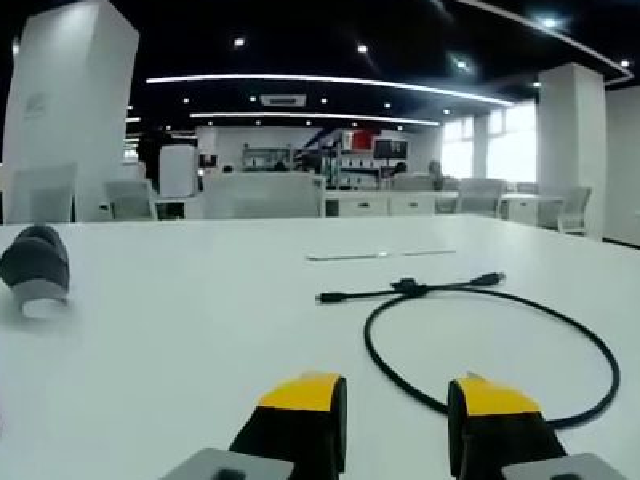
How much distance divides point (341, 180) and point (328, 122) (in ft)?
3.564

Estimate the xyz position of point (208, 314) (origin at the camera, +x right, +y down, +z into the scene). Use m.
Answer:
(-0.127, 0.083, 0.360)

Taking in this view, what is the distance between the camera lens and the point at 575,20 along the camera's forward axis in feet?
7.621

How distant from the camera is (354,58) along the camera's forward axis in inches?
184.85

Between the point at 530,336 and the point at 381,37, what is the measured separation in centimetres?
463.5

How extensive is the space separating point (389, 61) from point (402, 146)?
148.7 cm

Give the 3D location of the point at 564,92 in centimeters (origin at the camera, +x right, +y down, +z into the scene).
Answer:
(321.2, -200.8, 336.7)

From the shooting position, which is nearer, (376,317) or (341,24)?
(376,317)

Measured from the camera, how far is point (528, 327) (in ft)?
0.947

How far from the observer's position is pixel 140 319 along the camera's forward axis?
0.332 metres

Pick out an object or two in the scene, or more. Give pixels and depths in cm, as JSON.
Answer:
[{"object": "white desk", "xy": [175, 303], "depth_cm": 38.8}]

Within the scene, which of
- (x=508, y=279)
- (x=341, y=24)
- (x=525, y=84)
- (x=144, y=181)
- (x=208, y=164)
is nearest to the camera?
(x=508, y=279)

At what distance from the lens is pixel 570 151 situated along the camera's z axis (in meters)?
3.409

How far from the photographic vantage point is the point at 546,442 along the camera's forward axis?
57 millimetres

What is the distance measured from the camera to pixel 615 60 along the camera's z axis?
8.998 ft

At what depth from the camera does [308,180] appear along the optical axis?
1356 millimetres

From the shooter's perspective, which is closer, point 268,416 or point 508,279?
point 268,416

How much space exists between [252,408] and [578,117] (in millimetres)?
4757
